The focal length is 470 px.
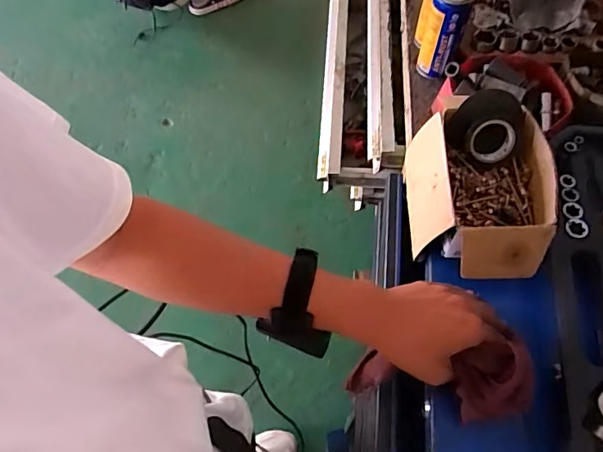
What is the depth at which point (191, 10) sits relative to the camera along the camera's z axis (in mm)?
2296

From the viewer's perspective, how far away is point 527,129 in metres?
0.555

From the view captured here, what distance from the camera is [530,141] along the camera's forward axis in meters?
0.551

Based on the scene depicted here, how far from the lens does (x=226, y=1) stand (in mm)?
2280

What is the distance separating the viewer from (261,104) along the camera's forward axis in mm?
2075

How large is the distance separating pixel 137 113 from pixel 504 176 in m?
1.789

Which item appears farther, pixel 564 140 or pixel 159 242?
pixel 564 140

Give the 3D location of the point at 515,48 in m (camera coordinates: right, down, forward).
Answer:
(0.400, -0.331, 0.864)

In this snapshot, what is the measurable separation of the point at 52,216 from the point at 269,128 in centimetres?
174.3

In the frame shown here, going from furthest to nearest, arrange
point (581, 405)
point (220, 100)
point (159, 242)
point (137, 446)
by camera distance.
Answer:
1. point (220, 100)
2. point (581, 405)
3. point (159, 242)
4. point (137, 446)

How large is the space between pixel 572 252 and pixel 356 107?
0.675 metres

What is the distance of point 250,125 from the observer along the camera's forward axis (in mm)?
2035

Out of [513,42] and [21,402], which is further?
[513,42]

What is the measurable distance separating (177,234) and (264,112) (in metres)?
1.744

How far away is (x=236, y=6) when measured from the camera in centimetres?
233.1

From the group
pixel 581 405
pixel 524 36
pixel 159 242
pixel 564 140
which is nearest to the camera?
pixel 159 242

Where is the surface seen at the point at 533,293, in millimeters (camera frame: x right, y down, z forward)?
(249, 72, 501)

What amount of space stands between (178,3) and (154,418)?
211.9cm

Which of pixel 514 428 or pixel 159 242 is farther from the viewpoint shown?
pixel 514 428

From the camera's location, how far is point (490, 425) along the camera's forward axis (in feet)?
1.575

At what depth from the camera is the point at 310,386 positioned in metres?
1.425

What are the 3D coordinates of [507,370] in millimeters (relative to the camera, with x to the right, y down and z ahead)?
(181, 127, 410)

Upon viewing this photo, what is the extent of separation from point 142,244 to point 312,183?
1362 mm
